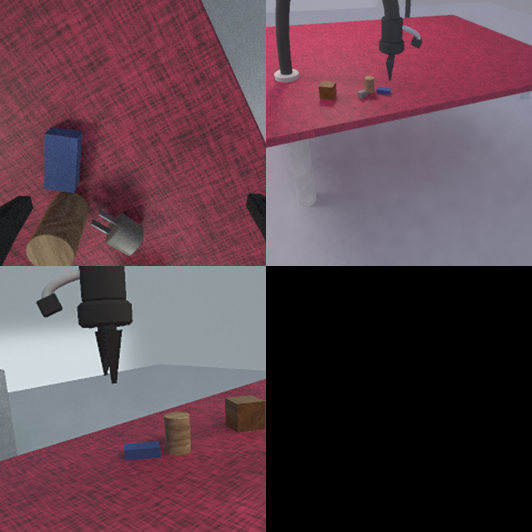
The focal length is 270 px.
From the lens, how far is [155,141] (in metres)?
0.219

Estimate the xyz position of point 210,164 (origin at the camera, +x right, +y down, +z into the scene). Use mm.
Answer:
(66, 27, 224)

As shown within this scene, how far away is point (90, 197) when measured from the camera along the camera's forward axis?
9.52 inches

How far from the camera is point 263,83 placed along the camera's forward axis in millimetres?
858

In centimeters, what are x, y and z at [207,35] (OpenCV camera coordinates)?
(5.3, -6.9, 18.8)

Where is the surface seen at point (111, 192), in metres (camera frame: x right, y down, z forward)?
(-0.019, 0.053, 0.239)

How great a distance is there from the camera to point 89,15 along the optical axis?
0.614ft

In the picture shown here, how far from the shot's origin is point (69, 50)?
0.196 meters

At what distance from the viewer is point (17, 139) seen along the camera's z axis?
0.737ft

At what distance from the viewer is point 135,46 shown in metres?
0.193

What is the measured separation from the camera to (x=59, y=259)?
0.199 meters

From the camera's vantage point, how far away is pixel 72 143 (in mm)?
207
